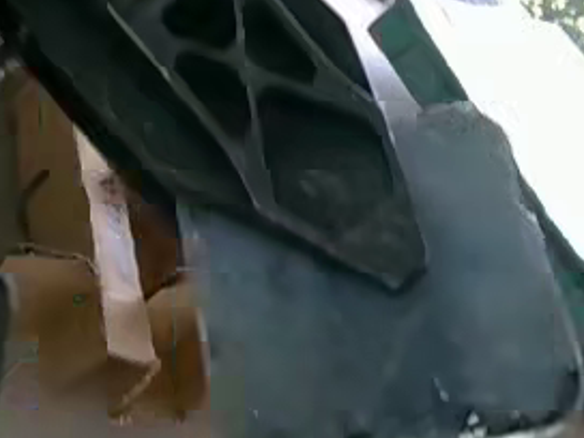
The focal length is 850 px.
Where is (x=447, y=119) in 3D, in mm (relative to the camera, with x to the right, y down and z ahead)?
(20, -12, 109)

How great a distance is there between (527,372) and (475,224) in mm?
18

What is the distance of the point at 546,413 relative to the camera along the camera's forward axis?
0.310 feet

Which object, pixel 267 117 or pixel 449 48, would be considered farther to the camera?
pixel 449 48

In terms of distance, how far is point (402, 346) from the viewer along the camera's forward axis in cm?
9.6

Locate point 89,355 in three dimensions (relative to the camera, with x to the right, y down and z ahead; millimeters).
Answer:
(-50, 34, 205)

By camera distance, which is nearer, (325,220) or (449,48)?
(325,220)

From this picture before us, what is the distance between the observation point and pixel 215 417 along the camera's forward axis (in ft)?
0.301

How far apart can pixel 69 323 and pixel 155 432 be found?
54 millimetres

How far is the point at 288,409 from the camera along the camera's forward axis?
9.2 centimetres

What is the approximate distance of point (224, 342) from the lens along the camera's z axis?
0.309 feet

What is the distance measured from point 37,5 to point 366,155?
0.043 metres

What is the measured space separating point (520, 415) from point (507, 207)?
2.5cm

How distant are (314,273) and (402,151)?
1.9 centimetres

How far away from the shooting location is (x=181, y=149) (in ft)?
0.319

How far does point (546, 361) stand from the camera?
0.097 metres

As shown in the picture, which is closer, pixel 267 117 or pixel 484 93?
pixel 267 117

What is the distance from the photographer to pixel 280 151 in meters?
0.099

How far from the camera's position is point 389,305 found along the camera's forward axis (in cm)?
9.7

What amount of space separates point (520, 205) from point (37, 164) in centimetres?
17.3

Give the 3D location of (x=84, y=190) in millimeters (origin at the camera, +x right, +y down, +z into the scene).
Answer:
(-55, -8, 225)
